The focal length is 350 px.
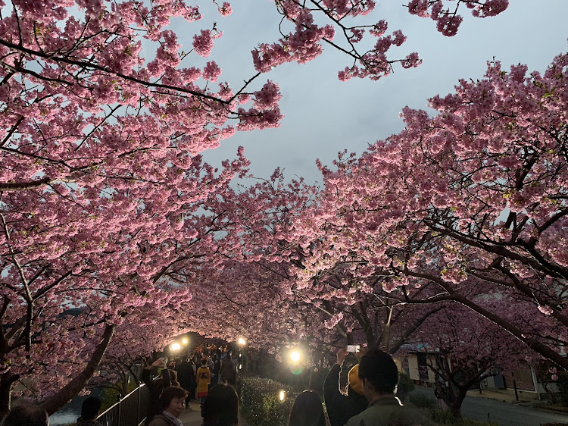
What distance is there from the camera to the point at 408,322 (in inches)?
776

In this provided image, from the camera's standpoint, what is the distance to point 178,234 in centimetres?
1189

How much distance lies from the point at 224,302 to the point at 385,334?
11476 mm

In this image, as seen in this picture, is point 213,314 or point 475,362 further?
point 213,314

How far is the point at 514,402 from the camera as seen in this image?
21.4m

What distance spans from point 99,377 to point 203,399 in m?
13.5

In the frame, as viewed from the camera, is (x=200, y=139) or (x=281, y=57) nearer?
(x=281, y=57)

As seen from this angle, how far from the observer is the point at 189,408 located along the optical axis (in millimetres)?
16156

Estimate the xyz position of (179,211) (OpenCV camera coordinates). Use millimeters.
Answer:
(-3939, -43, 13117)

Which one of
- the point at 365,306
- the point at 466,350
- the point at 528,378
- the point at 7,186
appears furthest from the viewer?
the point at 528,378

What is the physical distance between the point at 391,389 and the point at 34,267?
10.5 metres

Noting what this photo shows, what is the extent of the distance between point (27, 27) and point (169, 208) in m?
6.61

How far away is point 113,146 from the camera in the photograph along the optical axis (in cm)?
677

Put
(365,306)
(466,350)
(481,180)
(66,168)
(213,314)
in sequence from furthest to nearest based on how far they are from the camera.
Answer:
(213,314) > (466,350) > (365,306) > (481,180) > (66,168)

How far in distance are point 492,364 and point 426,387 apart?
17.6 meters

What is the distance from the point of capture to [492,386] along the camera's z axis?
29.3 m

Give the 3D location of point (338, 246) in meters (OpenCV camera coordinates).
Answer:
(1.70, 1.04, 10.72)

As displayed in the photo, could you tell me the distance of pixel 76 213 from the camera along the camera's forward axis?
7.82 m

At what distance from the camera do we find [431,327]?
692 inches

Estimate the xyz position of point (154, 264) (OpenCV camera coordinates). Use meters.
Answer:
(-4.06, 1.63, 10.90)

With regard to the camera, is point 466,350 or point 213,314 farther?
point 213,314

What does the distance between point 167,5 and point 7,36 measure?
2473 millimetres

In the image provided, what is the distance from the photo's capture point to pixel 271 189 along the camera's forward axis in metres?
18.2
